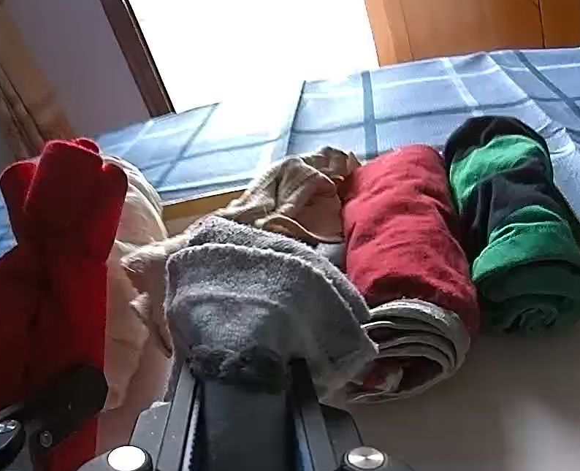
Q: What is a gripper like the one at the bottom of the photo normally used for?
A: It is normally used for grasping and holding objects so they can be picked up and moved.
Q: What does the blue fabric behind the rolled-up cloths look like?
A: It is a blue fabric with a pattern of crossing lines, like a large check.
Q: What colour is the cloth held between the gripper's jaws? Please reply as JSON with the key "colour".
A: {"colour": "grey"}
Q: How much distance separates the camera from the green-and-black roll @ (519, 235), in cm? No need to be exact. Tell me briefly.
A: 19 centimetres from the camera.
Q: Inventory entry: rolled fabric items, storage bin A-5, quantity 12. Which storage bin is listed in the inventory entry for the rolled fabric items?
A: The entry lists storage bin A-5.
Q: How far back from the lens is the dark red roll @ (402, 235), in cm? No need to be exact. Answer in a sentence.
A: The depth is 21 centimetres.
Q: depth from camera for the spot @ (257, 309)
(in cm) No need to be exact. Answer in a sentence.
A: It's about 10 centimetres away.
Q: Now find how far the spot at (20, 46) is from the spot @ (257, 309). (in cm) No need to be exact. Tell me briefly.
A: 148 centimetres
